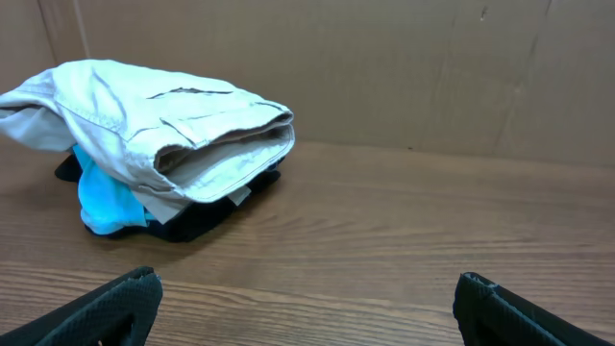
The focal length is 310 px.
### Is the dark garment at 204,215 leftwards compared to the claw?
yep

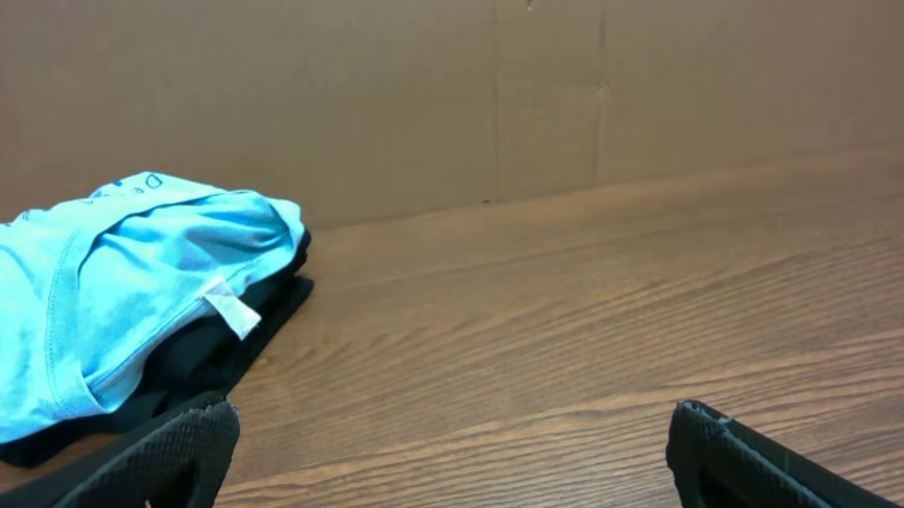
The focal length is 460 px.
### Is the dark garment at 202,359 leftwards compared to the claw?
yep

